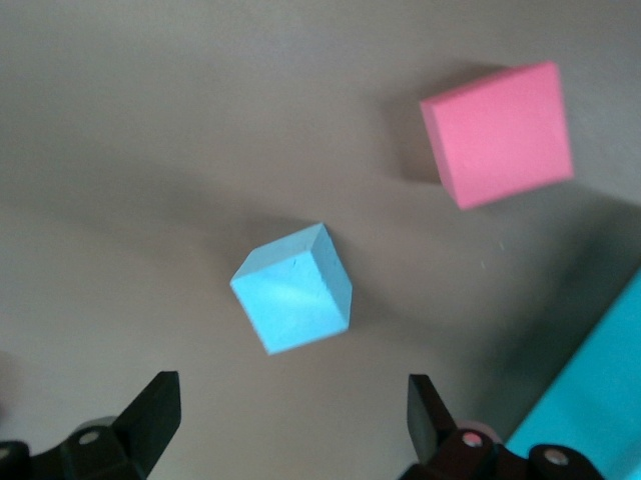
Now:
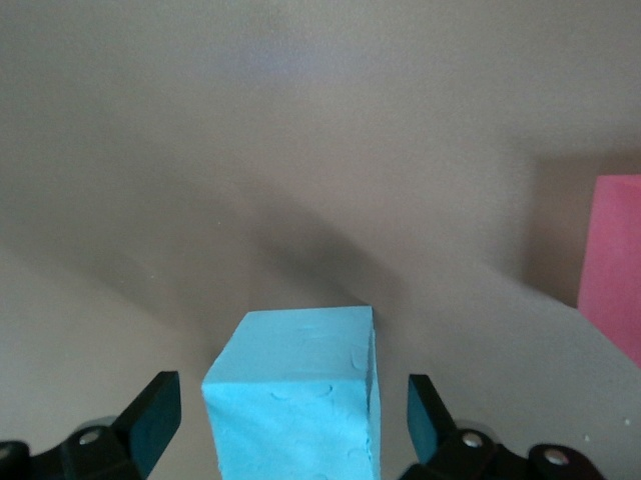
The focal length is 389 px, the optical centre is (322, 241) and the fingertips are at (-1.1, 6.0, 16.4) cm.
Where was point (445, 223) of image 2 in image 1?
[346, 158]
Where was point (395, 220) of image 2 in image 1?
[317, 166]
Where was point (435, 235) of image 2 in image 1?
[343, 167]
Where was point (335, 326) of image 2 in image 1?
[300, 238]
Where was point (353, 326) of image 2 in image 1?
[310, 234]
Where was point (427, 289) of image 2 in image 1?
[352, 201]
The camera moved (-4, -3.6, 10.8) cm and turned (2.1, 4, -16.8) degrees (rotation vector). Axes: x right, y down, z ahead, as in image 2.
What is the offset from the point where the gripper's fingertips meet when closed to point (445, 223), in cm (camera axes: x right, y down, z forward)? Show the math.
Same point in image 1: (346, 158)
Lens distortion: small
Corrected for the turn = (346, 158) rotated by (-2.1, -4, 16.8) degrees = (340, 179)
Disparity in x = 340 - 445 = -105 px
Pixels from centre = 340 - 322 = 18 px
Depth = (focal length × move right - pixels from centre × move ahead) / disparity = (389 × (-4) - 18 × 10.8) / (-105) = (-1556 - 194.4) / (-105) = -1750.4 / (-105) = 16.7 cm
Right of the camera = (x - centre x) × depth / focal length = (445 - 322) × 16.7 / 389 = 5.3 cm
Down from the camera = (y - centre y) × depth / focal length = (223 - 241) × 16.7 / 389 = -0.8 cm
Offset = (right, down, depth) - fingertips = (5.3, -0.8, 16.7) - (-1.1, 6.0, 16.4) = (6.4, -6.8, 0.3) cm
Would closing now pinch that exact spot? no
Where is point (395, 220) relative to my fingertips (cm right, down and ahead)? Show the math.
Same point in image 1: (317, 166)
Lens distortion: small
Corrected for the turn = (317, 166) rotated by (-2.1, -4, 16.8) degrees = (310, 178)
Disparity in x = 310 - 395 = -85 px
Pixels from centre = 310 - 322 = -12 px
Depth = (focal length × move right - pixels from centre × move ahead) / disparity = (389 × (-4) - (-12) × 10.8) / (-85) = (-1556 - (-129.6)) / (-85) = -1426.4 / (-85) = 16.8 cm
Right of the camera = (x - centre x) × depth / focal length = (395 - 322) × 16.8 / 389 = 3.2 cm
Down from the camera = (y - centre y) × depth / focal length = (220 - 241) × 16.8 / 389 = -0.9 cm
Offset = (right, down, depth) - fingertips = (3.2, -0.9, 16.8) - (-1.1, 6.0, 16.4) = (4.3, -6.9, 0.4) cm
Would closing now pinch that exact spot? no
